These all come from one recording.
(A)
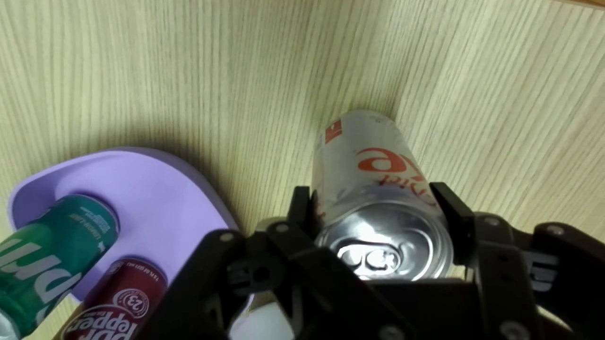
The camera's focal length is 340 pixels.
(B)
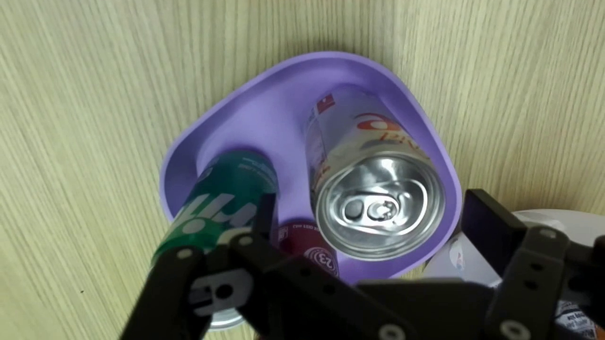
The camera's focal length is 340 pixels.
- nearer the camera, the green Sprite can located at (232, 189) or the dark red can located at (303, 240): The green Sprite can
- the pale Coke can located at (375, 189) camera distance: 5 in
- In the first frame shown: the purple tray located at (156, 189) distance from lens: 11 in
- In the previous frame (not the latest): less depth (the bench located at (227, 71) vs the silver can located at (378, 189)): The silver can
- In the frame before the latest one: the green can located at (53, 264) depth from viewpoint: 9 in
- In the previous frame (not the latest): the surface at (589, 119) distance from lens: 9 in
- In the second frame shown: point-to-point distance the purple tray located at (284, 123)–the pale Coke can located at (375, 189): 5 in
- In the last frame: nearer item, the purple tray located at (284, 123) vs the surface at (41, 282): The purple tray located at (284, 123)
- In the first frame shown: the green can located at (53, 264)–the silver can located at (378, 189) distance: 9 in
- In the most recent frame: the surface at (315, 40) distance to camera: 8 in
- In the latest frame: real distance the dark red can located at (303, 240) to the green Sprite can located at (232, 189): 3 in
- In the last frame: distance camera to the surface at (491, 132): 10 in
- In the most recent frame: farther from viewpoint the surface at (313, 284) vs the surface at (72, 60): The surface at (72, 60)
